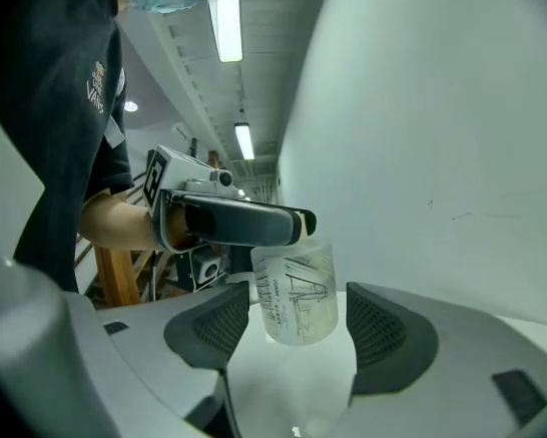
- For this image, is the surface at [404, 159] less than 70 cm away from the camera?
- yes
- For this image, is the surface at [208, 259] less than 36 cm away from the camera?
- yes
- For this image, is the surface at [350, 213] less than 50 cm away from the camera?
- no
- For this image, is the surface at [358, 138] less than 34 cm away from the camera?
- no
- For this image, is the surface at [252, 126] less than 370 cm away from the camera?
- yes
